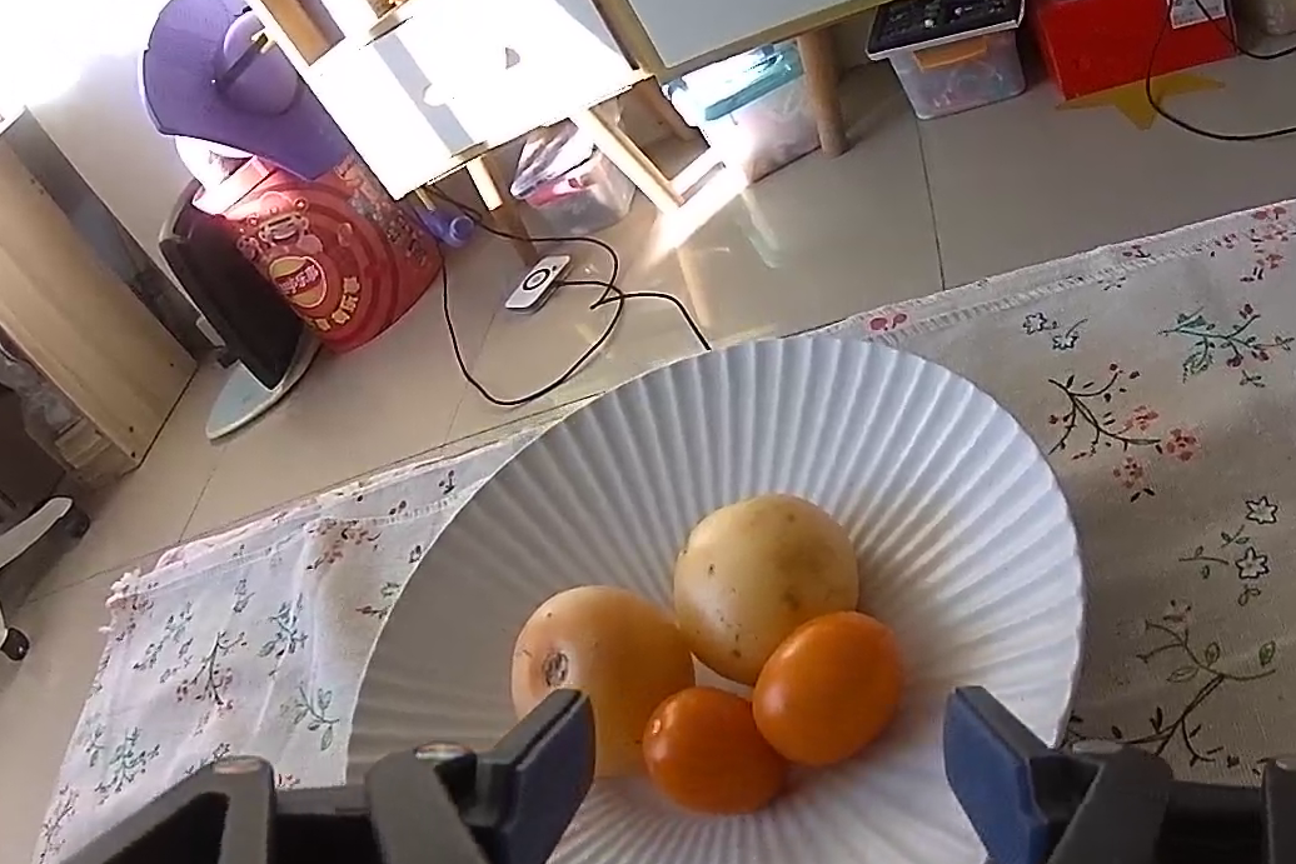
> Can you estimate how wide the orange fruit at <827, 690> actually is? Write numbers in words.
thirty-eight millimetres
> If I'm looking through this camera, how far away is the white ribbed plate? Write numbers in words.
two hundred thirty-four millimetres
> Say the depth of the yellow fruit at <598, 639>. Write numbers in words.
two hundred twenty-nine millimetres
